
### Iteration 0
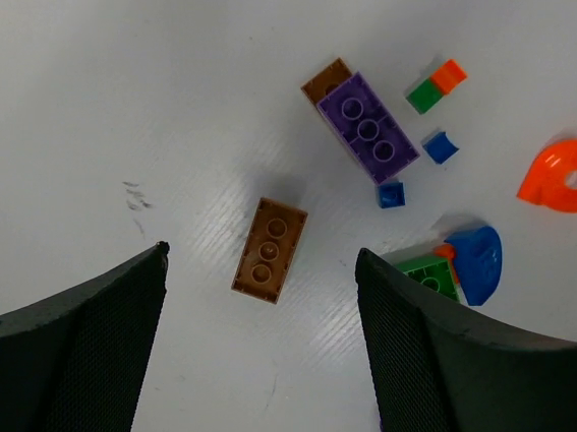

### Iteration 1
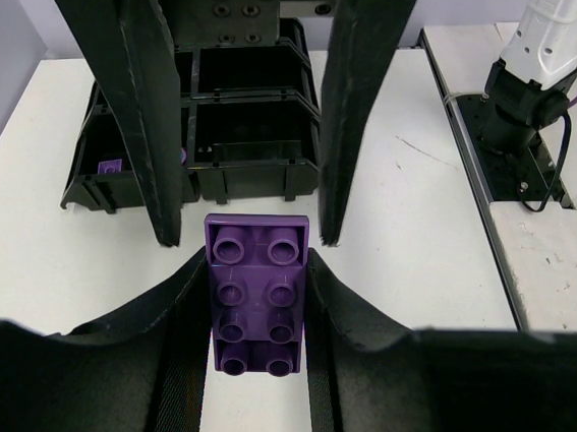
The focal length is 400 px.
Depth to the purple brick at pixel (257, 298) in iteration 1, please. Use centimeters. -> 13.0
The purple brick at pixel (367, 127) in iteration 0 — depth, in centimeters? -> 24.5
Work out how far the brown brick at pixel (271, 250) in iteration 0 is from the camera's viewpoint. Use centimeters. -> 26.0
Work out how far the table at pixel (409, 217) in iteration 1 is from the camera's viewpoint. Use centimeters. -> 51.9
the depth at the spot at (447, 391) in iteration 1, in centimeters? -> 3.3
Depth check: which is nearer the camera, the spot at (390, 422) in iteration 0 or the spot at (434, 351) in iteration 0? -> spot at (434, 351) in iteration 0
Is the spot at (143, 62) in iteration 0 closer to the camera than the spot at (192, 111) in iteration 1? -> Yes
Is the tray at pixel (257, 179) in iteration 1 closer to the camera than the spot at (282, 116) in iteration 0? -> No
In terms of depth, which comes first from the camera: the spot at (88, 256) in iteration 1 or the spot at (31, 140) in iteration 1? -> spot at (88, 256) in iteration 1
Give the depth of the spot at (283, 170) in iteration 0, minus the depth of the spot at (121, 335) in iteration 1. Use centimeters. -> 20.9
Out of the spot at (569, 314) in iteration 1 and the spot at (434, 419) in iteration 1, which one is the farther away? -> spot at (569, 314) in iteration 1
